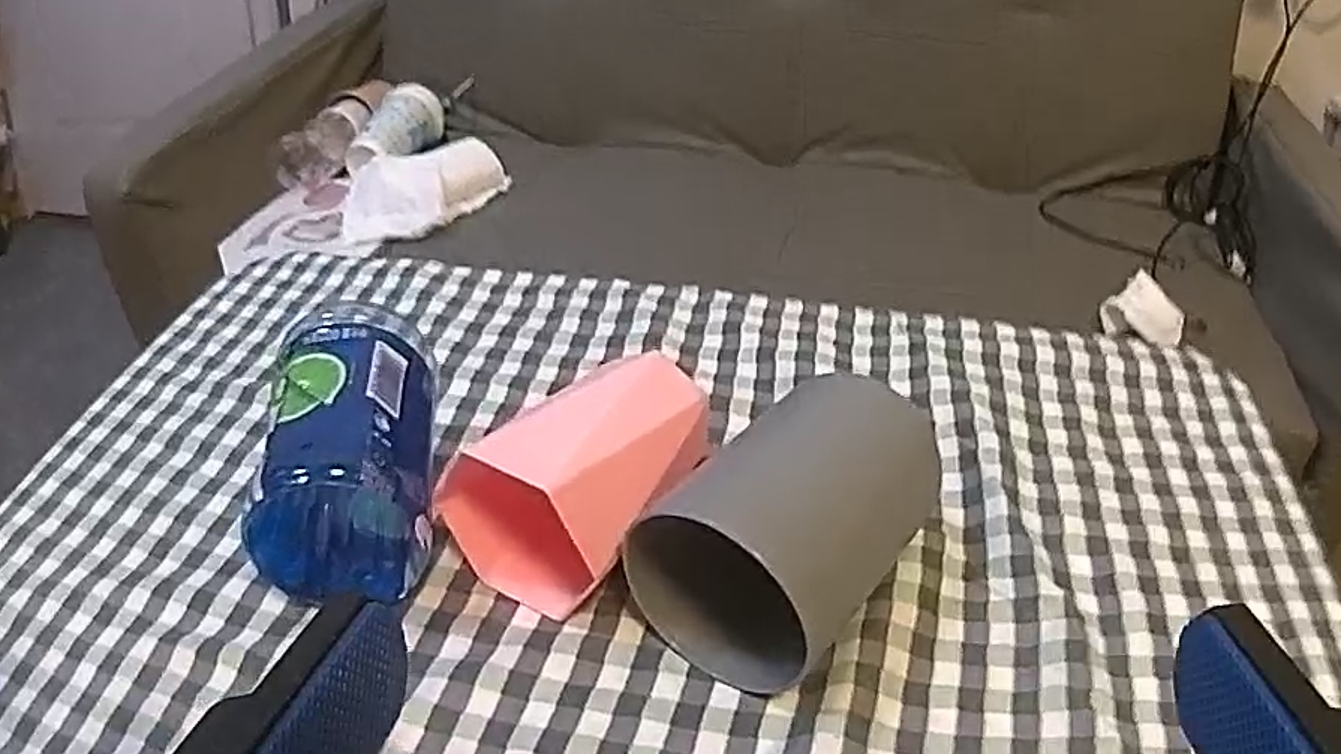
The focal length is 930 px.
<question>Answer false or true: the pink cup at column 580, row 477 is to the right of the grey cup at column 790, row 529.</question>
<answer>false</answer>
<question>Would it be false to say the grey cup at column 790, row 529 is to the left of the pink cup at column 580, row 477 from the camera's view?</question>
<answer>yes</answer>
